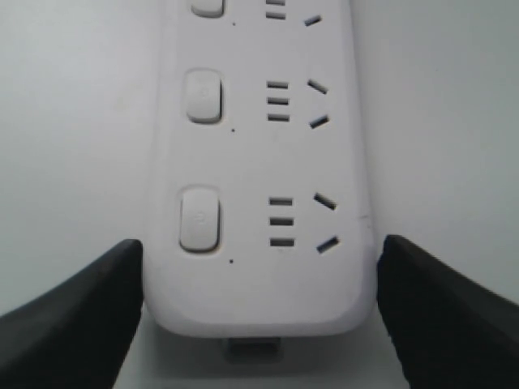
how much do i slide the jaws over and up or down so they're lined up on the power strip at (260, 162)
[centimetres]

0.1 centimeters to the left, 3.1 centimeters up.

